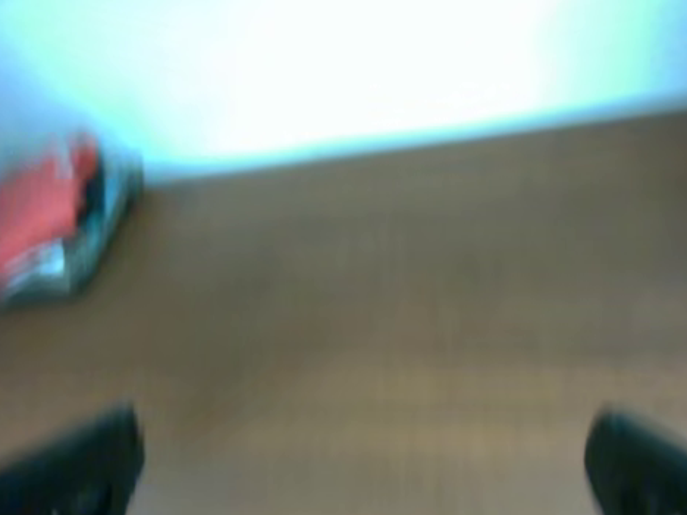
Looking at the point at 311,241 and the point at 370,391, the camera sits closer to the point at 370,391.
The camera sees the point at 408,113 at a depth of 0.801 m.
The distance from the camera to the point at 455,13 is 0.661 m.
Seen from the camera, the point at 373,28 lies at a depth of 0.689 m.
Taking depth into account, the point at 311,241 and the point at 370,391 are 0.235 m apart.
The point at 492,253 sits 0.570 m from the camera.
